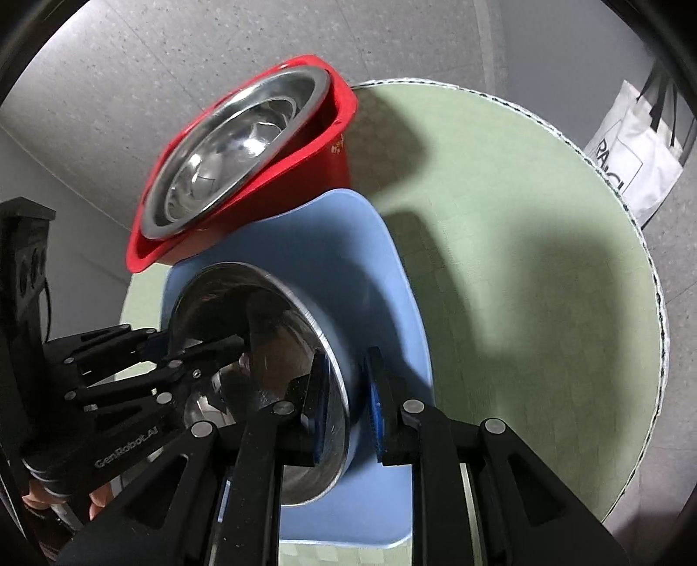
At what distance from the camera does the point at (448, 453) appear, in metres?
0.056 metres

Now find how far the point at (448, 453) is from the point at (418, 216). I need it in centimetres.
15.4 centimetres

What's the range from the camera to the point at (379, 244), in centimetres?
11.8 centimetres

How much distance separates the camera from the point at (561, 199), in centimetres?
14.2 centimetres

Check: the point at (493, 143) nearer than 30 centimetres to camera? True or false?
True

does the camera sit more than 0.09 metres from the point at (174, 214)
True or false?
True

